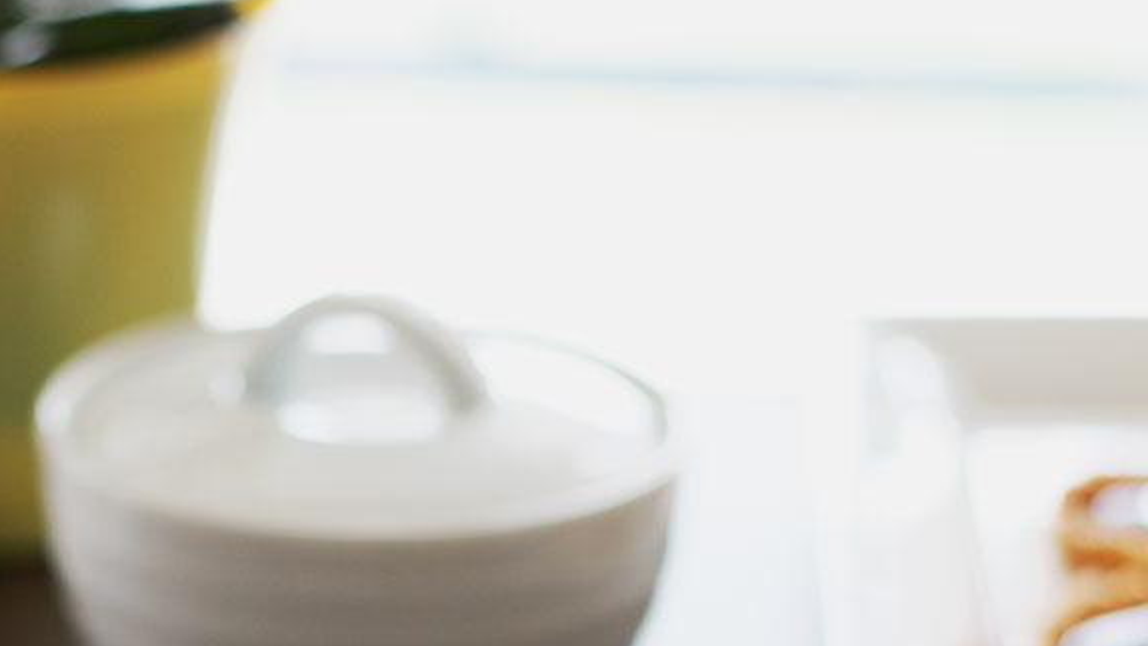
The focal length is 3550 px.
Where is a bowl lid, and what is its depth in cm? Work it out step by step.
Pixel: (355, 425)
Edges: (39, 411), (665, 437)
Size in the image = √((665 − 39)² + (437 − 411)²) = 627 px
Physical size ≈ 12.2 cm
Depth = focal length × physical size ÷ size in the image = 3550 × 12.2 ÷ 627 = 69.1 cm
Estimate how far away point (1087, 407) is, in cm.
91.9
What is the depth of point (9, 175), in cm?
80.3
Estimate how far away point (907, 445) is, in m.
0.866
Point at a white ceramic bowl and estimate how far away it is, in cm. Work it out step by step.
Pixel: (351, 565)
Edges: (49, 509), (643, 613)
Size in the image = √((643 − 49)² + (613 − 509)²) = 603 px
Physical size ≈ 11.6 cm
Depth = focal length × physical size ÷ size in the image = 3550 × 11.6 ÷ 603 = 68.3 cm
